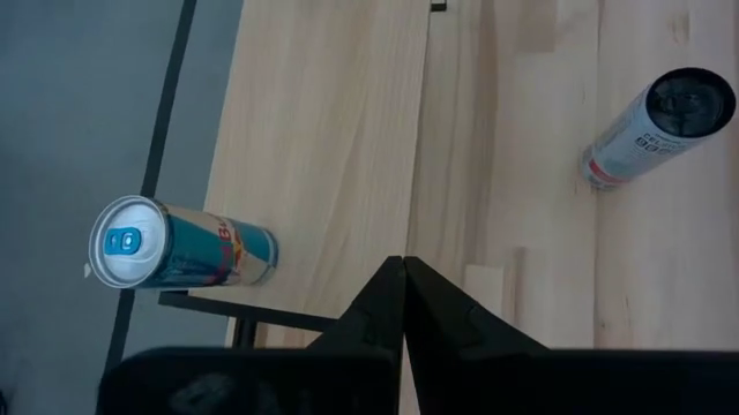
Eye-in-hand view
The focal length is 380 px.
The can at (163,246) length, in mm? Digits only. 132
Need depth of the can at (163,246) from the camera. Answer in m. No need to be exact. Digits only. 0.20
